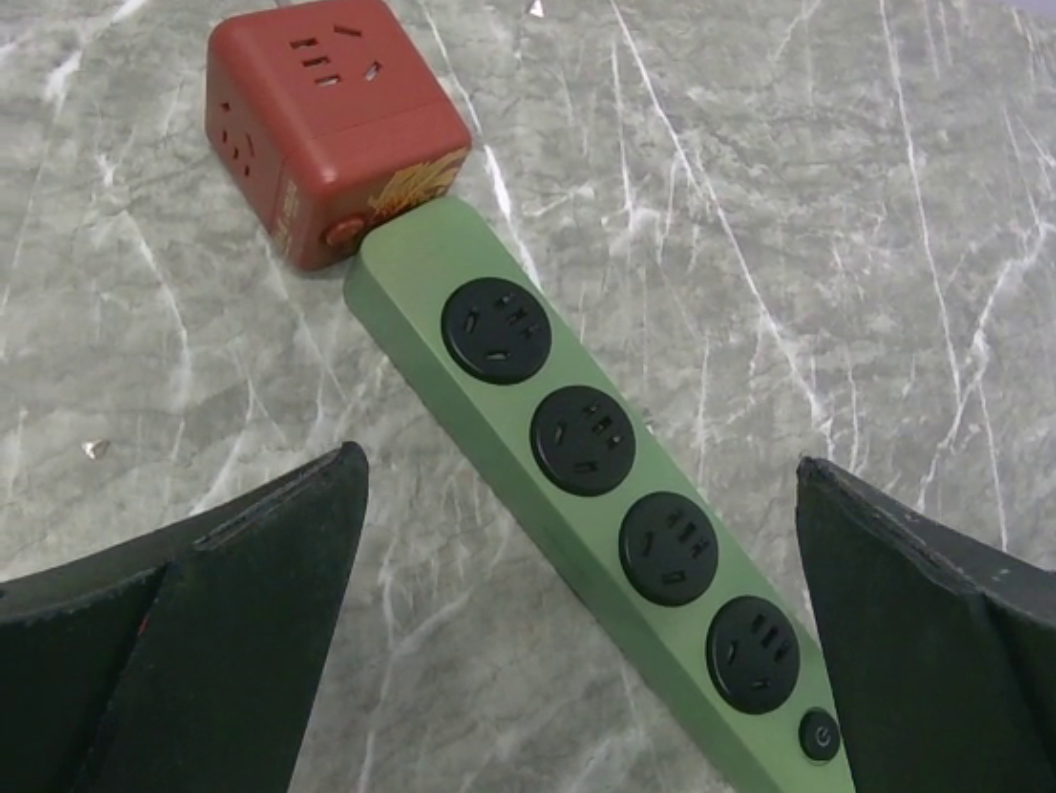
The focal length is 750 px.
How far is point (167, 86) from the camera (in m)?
0.245
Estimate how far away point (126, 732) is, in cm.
7.6
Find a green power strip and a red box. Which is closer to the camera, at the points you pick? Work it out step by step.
Green power strip: pixel (499, 367), depth ≈ 23.3 cm
Red box: pixel (337, 132), depth ≈ 20.5 cm
Depths: 20.5 < 23.3
Closer: red box
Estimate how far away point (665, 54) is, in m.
0.367
